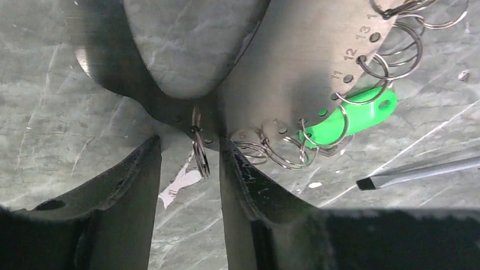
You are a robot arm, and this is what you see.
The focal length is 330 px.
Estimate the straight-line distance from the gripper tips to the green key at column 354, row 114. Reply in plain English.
Something like 79 mm.
